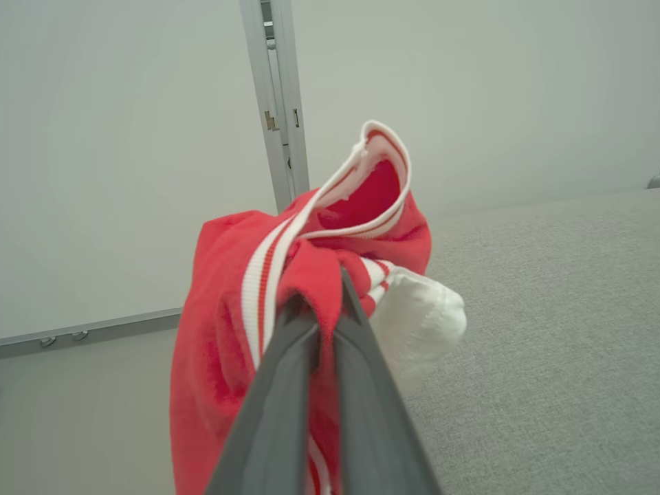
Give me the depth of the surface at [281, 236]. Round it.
I'd say 11 centimetres.
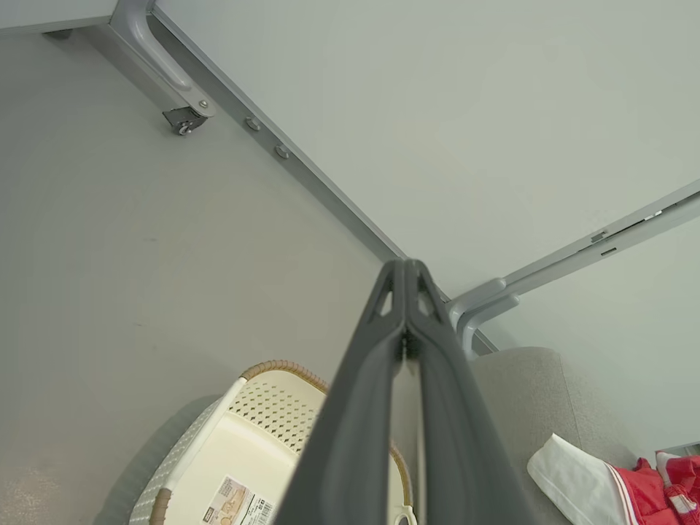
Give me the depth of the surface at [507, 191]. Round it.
I'd say 73 centimetres.
